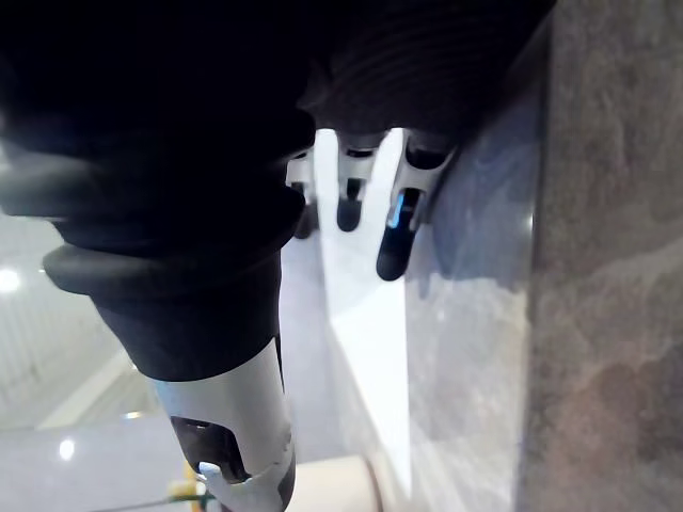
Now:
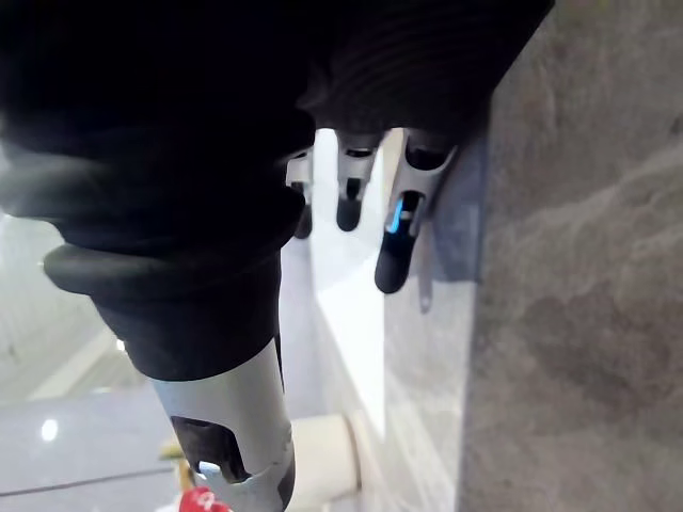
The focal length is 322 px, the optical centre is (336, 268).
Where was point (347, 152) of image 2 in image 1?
on the gripper
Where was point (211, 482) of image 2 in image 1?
on the gripper
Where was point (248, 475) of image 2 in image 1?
on the gripper
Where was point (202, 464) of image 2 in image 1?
on the gripper
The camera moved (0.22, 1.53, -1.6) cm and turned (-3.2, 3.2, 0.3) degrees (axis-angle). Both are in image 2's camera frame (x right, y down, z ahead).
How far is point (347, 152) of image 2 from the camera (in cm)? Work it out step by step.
Same point in image 1: it moves with the camera, so can't triangulate
Estimated depth ≈ 13.3 cm
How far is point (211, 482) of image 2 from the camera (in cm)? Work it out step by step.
Same point in image 1: it moves with the camera, so can't triangulate
Estimated depth ≈ 8.7 cm
